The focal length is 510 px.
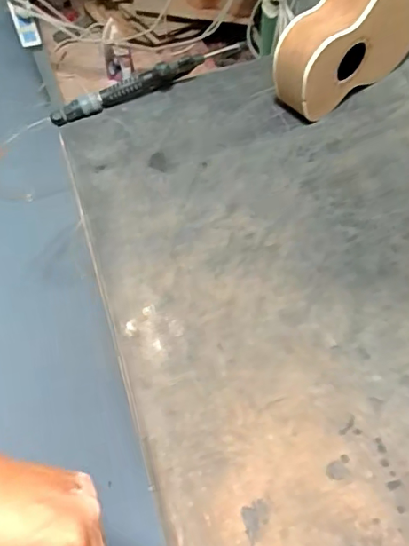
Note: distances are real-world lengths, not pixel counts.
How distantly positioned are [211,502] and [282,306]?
0.214 meters

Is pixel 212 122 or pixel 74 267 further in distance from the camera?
pixel 74 267

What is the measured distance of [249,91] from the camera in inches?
30.31

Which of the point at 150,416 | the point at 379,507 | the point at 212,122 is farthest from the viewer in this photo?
the point at 212,122

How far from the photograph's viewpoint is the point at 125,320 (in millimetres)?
579

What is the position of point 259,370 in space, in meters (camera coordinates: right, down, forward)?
(0.058, 0.103, 0.545)

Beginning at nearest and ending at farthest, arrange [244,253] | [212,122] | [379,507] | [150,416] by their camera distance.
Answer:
[379,507], [150,416], [244,253], [212,122]

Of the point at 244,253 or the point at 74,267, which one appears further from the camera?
the point at 74,267

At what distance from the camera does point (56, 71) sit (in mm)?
1881

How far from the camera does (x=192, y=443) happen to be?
0.511m

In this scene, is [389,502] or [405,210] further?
[405,210]

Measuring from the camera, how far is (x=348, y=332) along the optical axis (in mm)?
560

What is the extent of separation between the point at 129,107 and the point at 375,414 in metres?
0.538

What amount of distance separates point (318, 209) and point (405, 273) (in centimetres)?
13.4

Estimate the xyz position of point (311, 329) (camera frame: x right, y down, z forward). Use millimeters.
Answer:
(118, 62, 563)

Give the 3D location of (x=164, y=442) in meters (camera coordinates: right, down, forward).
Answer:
(-0.039, 0.167, 0.513)

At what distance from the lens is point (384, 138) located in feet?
2.286

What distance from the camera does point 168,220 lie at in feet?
2.109

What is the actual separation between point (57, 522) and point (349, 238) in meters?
0.451

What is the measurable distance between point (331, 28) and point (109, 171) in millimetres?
343

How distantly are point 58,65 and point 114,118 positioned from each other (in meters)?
1.293

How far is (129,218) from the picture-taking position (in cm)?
66.0

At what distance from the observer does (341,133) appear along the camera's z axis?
71.0 centimetres
